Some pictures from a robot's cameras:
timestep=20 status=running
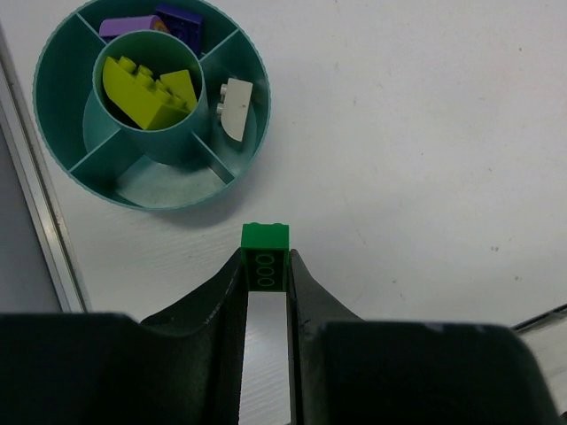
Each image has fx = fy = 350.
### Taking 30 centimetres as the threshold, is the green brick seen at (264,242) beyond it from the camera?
nope

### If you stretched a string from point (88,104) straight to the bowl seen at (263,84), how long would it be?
14.8 centimetres

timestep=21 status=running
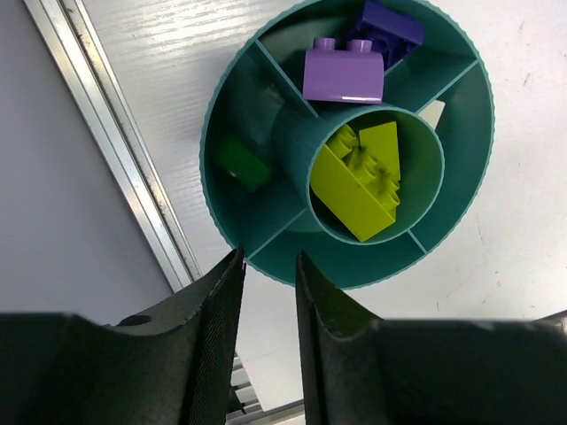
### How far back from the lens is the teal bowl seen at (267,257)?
20.0 centimetres

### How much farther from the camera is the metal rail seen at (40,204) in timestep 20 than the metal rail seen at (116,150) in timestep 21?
5.6 centimetres

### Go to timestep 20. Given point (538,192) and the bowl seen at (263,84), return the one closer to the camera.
the bowl seen at (263,84)

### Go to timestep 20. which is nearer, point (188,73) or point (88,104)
point (188,73)

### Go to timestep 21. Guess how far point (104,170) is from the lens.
26.3 centimetres

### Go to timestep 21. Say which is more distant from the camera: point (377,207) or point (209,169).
point (209,169)

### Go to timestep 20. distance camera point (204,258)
31.7 centimetres

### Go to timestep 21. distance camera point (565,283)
37.4 centimetres

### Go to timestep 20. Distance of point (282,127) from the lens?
33.3 centimetres

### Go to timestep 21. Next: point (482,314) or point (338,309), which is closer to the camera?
point (338,309)

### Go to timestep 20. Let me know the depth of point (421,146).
35.5 centimetres

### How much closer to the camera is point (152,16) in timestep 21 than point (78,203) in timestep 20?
9.3 centimetres

